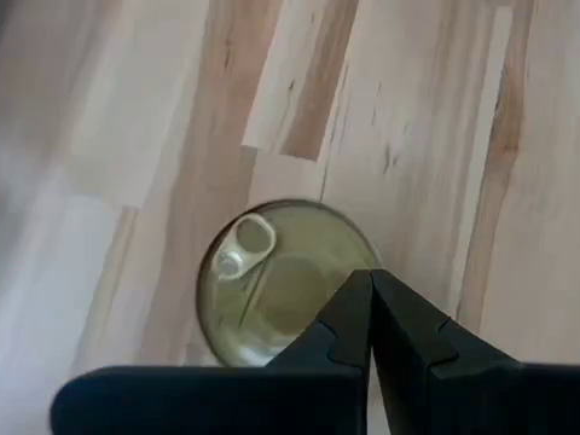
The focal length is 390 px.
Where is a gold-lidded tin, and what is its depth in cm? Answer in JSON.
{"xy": [271, 280], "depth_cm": 17.6}
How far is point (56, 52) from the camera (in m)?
0.234
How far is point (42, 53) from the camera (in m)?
0.234
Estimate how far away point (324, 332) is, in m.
0.068
